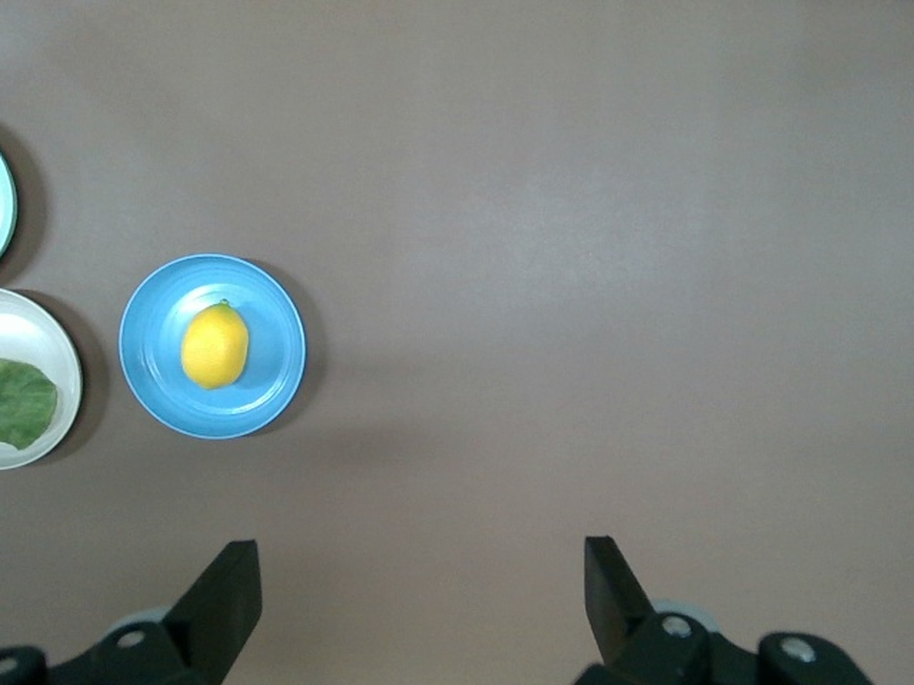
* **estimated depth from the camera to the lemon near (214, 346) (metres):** 0.556
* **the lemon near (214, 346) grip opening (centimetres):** 6.4
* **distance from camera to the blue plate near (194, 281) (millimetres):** 602
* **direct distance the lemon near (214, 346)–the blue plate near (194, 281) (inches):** 3.7
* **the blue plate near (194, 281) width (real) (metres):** 0.202
